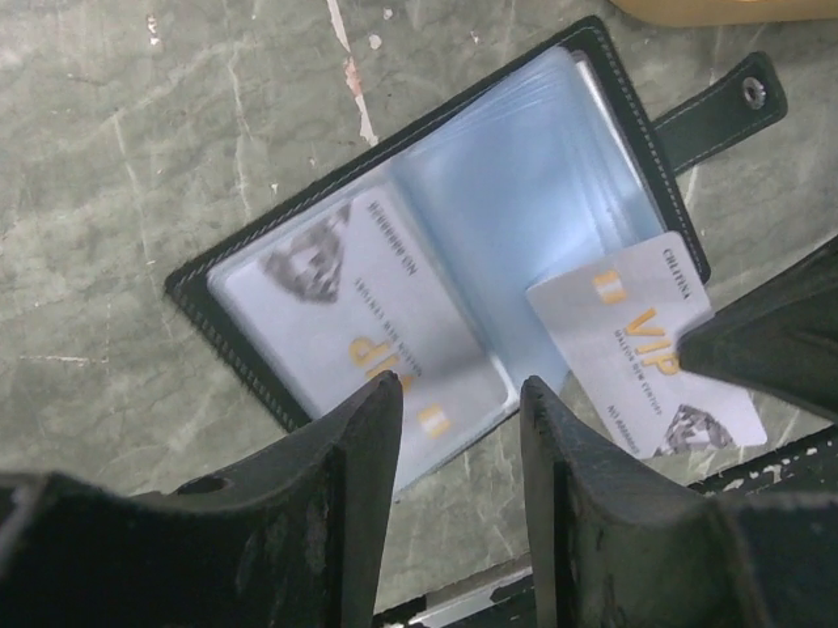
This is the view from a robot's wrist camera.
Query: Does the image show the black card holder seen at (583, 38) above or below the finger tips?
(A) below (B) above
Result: (B) above
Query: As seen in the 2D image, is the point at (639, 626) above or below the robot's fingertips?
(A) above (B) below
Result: (B) below
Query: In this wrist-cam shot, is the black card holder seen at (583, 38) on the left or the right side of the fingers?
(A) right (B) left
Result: (A) right
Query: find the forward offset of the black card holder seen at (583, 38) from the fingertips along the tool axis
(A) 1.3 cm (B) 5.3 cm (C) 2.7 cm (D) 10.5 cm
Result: (D) 10.5 cm
